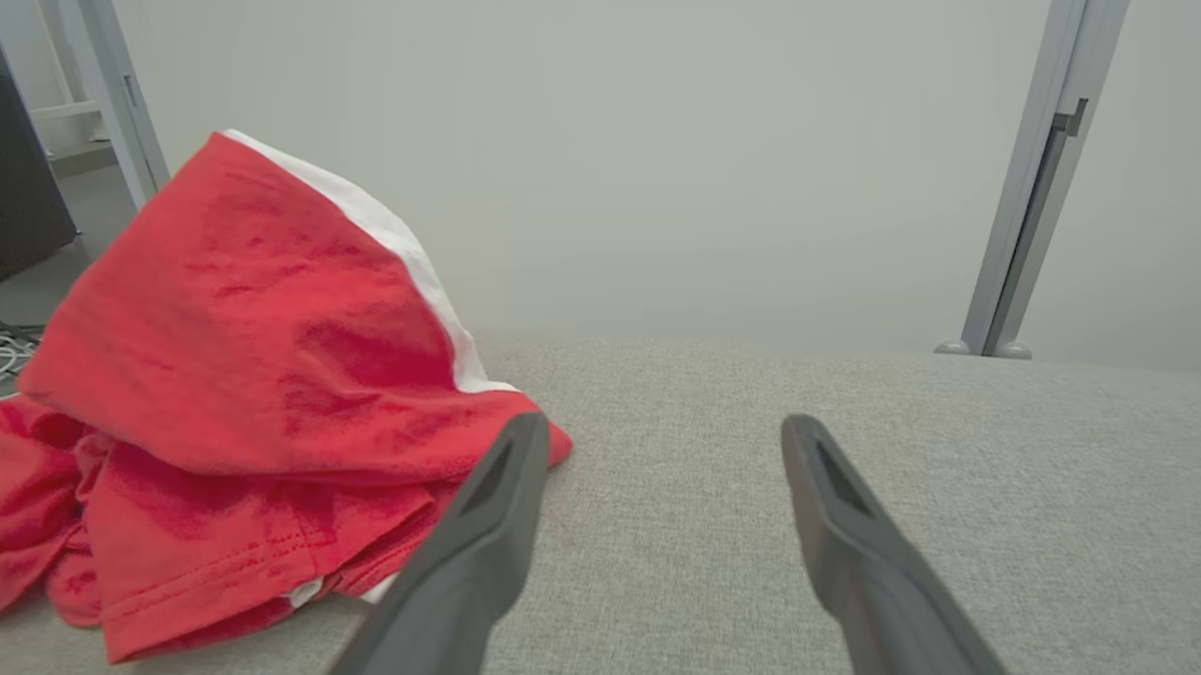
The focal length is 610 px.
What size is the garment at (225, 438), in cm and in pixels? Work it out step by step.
Actual size ≈ 19.2 cm
Opposite edges: (66, 622), (408, 229)
Size in pixels = √((408 − 66)² + (622 − 229)²) = 521 px
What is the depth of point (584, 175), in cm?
64.9
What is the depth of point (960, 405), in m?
0.34
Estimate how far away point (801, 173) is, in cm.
61.9
